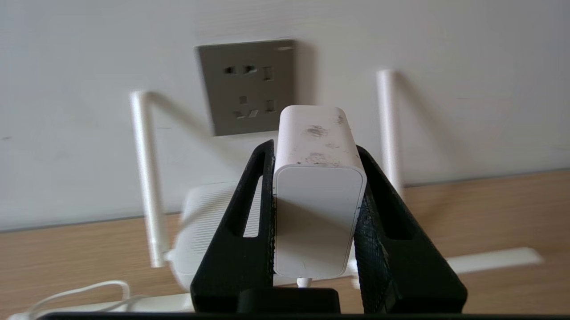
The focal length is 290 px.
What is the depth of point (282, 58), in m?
0.265
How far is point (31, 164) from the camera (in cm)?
29.8
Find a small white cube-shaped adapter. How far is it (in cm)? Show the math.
Pixel: (319, 176)
Endpoints: (273, 190), (363, 193)
Size in pixels = sqrt((363 - 273)**2 + (193 - 190)**2) = 90 px
Physical size ~ 2.9 cm
Distance = focal length * physical size / size in pixels = 290 * 2.9 / 90 = 9.3 cm
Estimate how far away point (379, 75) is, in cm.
30.5
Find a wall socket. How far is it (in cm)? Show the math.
Pixel: (248, 69)
Endpoints: (245, 42), (252, 132)
Size in pixels = sqrt((252 - 245)**2 + (132 - 42)**2) = 90 px
Physical size ~ 8.8 cm
Distance = focal length * physical size / size in pixels = 290 * 8.8 / 90 = 28.4 cm
